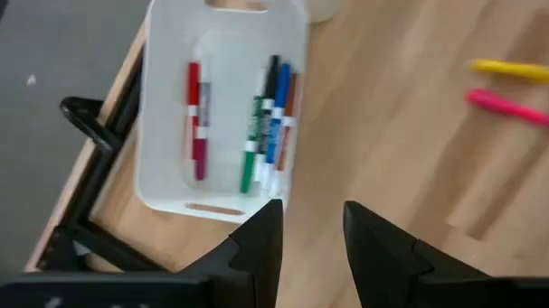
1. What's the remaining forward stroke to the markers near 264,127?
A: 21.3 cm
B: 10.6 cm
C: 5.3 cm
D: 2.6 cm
A
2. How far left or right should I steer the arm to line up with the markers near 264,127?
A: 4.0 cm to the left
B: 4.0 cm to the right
A
